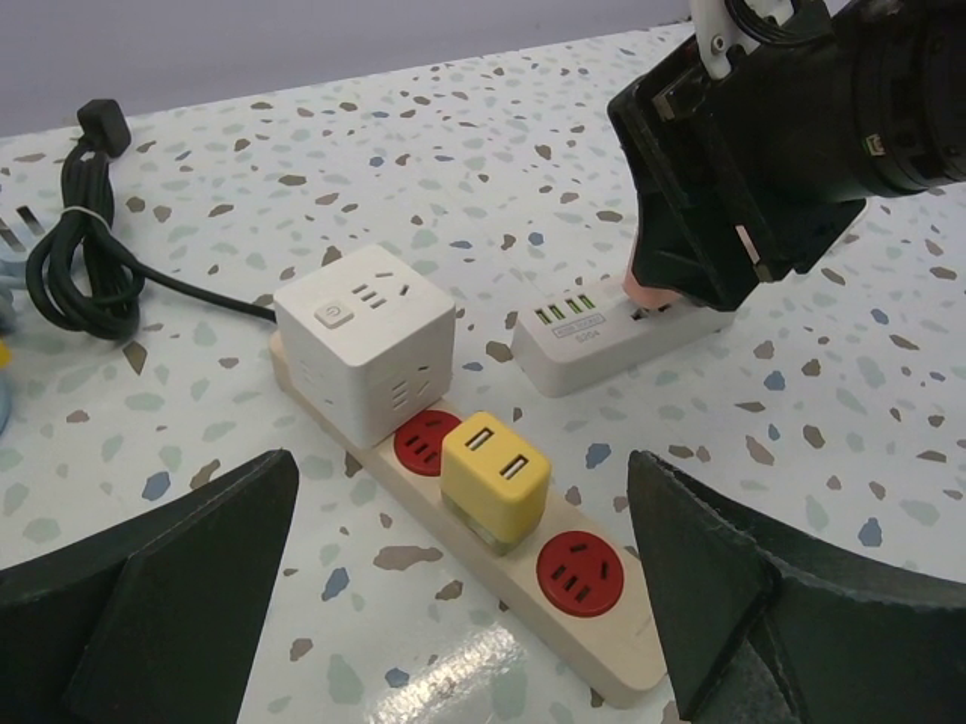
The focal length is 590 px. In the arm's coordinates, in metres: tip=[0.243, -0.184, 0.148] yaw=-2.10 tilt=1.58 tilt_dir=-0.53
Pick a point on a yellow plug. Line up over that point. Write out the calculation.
Yellow plug: pixel (494, 483)
Going straight down, the gripper lands at: (449, 641)
Gap right in the picture ≈ 0.014 m
Gap up in the picture ≈ 0.031 m
Picture right, in the arm's axes = (cos(yaw), sin(yaw)) = (cos(-2.10), sin(-2.10)) = (-0.505, -0.863)
Picture up, in the arm's axes = (-sin(yaw), cos(yaw)) = (0.863, -0.505)
Move = gap right * picture right + gap up * picture up = 0.014 * (-0.505, -0.863) + 0.031 * (0.863, -0.505) = (0.020, -0.028) m
Target = tip + move = (0.243, -0.184) + (0.020, -0.028) = (0.263, -0.212) m
Distance to move = sqrt(0.020^2 + (-0.028)^2) = 0.034 m
Lined up already (within 0.02 m)? 0.034 >= 0.02, so no
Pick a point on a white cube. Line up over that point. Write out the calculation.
White cube: pixel (367, 328)
Going straight down, the gripper lands at: (449, 641)
Gap right in the picture ≈ -0.038 m
Gap up in the picture ≈ 0.093 m
Picture right, in the arm's axes = (cos(yaw), sin(yaw)) = (cos(-2.10), sin(-2.10)) = (-0.505, -0.863)
Picture up, in the arm's axes = (-sin(yaw), cos(yaw)) = (0.863, -0.505)
Move = gap right * picture right + gap up * picture up = -0.038 * (-0.505, -0.863) + 0.093 * (0.863, -0.505) = (0.099, -0.014) m
Target = tip + move = (0.243, -0.184) + (0.099, -0.014) = (0.342, -0.198) m
Distance to move = sqrt(0.099^2 + (-0.014)^2) = 0.100 m
Lined up already (within 0.02 m)? 0.100 >= 0.02, so no
